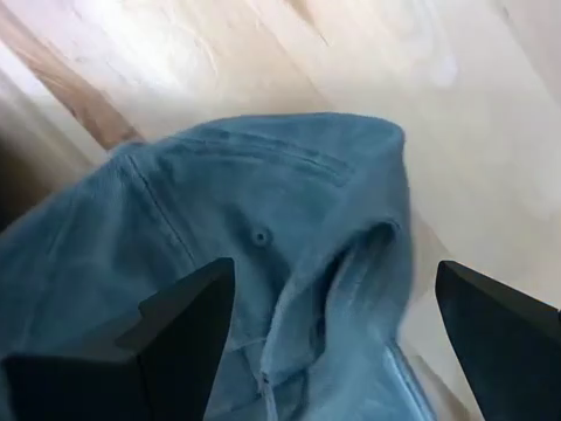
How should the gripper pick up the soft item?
Gently pinch a raised fold.
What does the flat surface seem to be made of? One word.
Wood
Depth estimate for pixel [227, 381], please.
about 171 millimeters
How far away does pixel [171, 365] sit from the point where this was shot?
about 68 millimeters
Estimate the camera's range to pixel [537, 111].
about 178 millimeters
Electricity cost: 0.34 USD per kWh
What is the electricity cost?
The electricity cost is 0.34 USD per kWh.
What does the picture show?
A crumpled blue fabric hat lies on a pale wooden surface between two black gripper fingers.
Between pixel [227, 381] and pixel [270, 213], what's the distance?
about 78 millimeters
